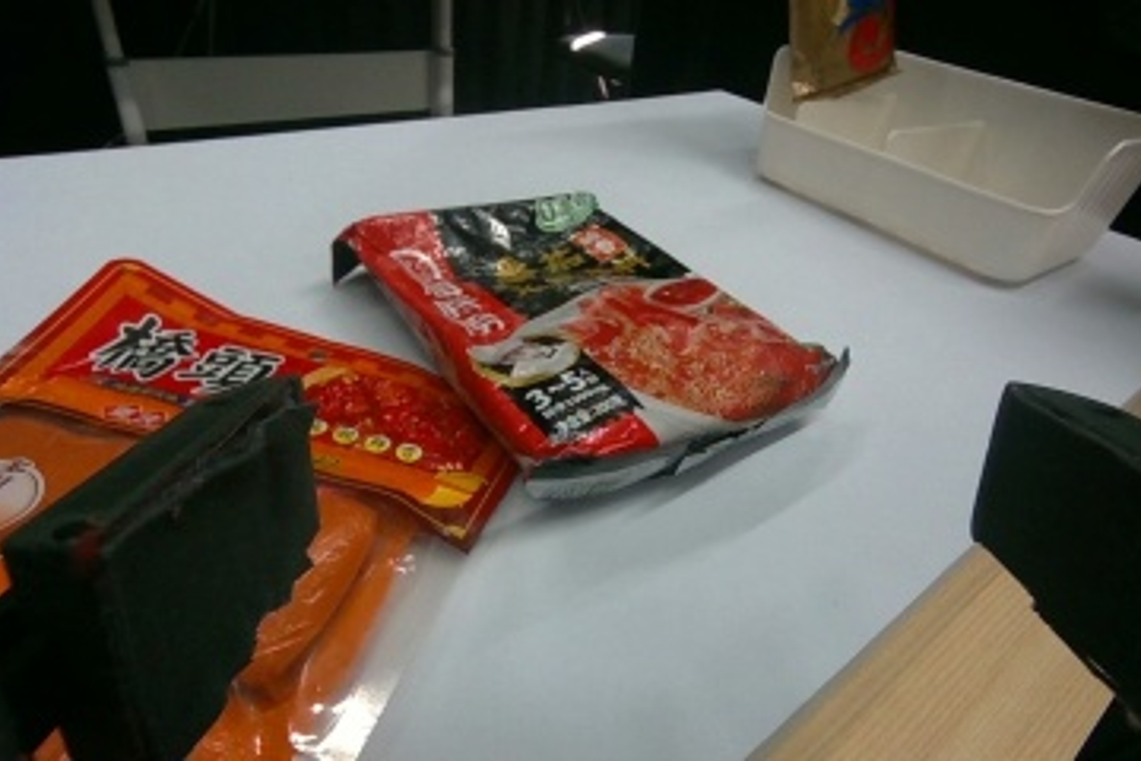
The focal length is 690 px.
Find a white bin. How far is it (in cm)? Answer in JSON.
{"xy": [993, 166], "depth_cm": 50.2}
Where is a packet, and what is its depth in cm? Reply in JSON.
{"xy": [619, 372], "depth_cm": 22.6}
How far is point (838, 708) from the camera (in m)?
0.201
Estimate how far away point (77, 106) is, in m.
1.797
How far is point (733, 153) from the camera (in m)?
0.584
